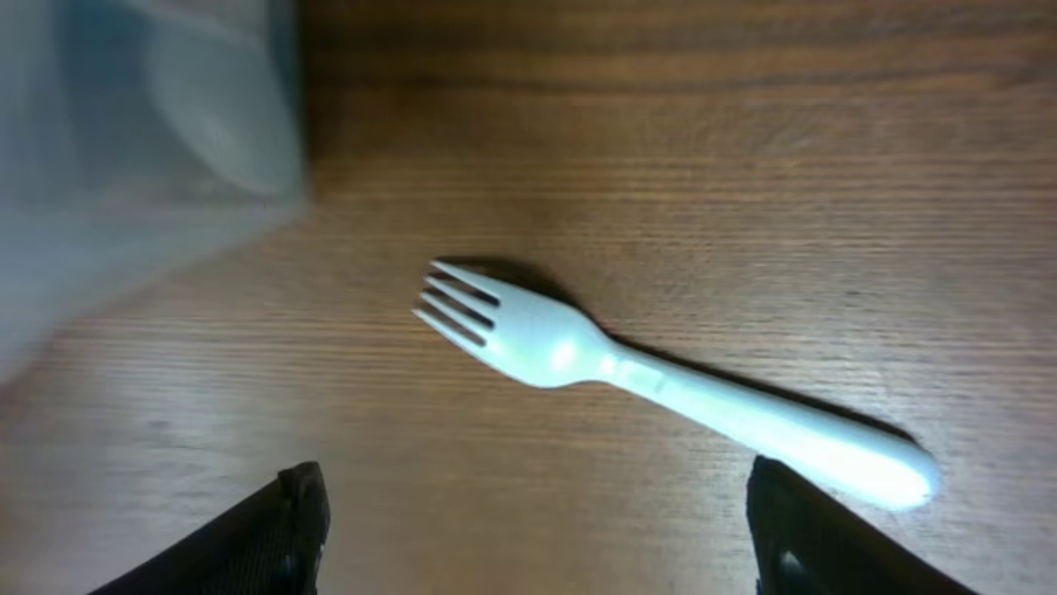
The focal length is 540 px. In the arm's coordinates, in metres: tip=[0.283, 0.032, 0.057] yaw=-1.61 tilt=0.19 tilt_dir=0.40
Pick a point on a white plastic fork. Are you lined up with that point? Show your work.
White plastic fork: pixel (545, 346)
Spot straight below the gripper: (541, 366)
Error right in the picture ≈ 0.001 m
Error up in the picture ≈ 0.005 m
Picture right, in the arm's axes = (cos(yaw), sin(yaw)) = (cos(-1.61), sin(-1.61)) = (-0.039, -0.999)
Picture up, in the arm's axes = (-sin(yaw), cos(yaw)) = (0.999, -0.039)
Move = error right × picture right + error up × picture up = 0.001 × (-0.039, -0.999) + 0.005 × (0.999, -0.039) = (0.005, -0.001) m
Goal = tip + move = (0.283, 0.032) + (0.005, -0.001) = (0.288, 0.031) m
Length of the move = √(0.005² + (-0.001)²) = 0.005 m
Lined up (within 0.02 m)? 0.005 < 0.02, so yes
